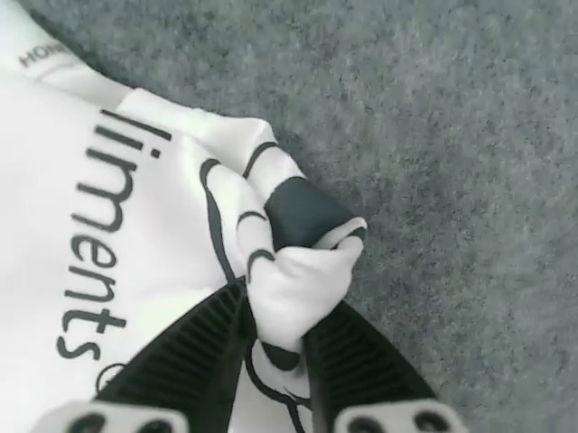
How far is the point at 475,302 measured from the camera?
0.626 ft

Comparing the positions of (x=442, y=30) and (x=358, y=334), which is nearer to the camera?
(x=358, y=334)

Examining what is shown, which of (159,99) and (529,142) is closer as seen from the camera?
(159,99)

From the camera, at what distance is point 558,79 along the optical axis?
17.8cm

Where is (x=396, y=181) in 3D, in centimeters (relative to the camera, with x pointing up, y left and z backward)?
(1.4, -4.0, -16.5)

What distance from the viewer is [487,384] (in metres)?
0.204

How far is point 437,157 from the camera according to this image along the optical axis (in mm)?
169

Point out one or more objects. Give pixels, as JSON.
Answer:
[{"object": "white shirt", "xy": [108, 216]}]

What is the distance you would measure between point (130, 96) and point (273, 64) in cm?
4.9

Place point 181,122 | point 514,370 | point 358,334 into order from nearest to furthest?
point 358,334, point 181,122, point 514,370

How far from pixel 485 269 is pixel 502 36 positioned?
0.100 m

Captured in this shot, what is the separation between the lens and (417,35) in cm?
15.5

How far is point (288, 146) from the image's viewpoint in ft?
0.490

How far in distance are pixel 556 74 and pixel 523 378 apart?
14.9cm

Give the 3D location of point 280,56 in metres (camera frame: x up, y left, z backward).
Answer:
(0.056, 0.006, -0.142)

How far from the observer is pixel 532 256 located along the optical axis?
7.68 inches

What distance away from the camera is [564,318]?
0.210 meters

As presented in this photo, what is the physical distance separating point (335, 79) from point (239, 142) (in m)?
0.046
